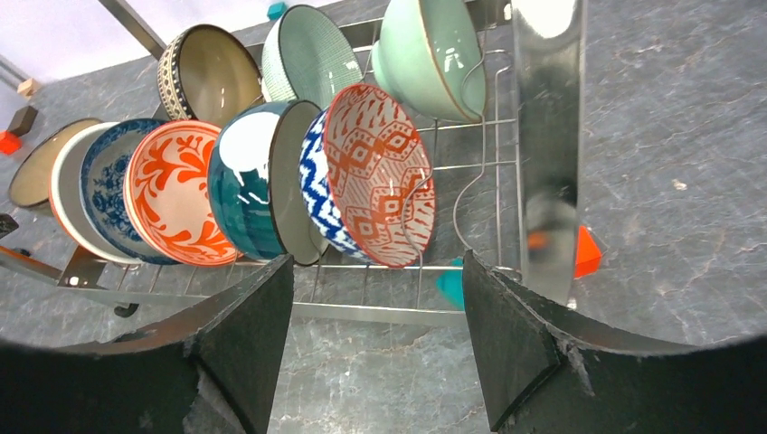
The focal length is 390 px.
* **lateral move to align with the red patterned bowl at <166, 174>:** 16.1 cm to the left.
* **the tan bowl at <209, 76> offset from gripper (L/R):** 16.9 cm to the left.
* **lateral move to align with the blue-and-white patterned bowl at <323, 212>:** 3.0 cm to the left.
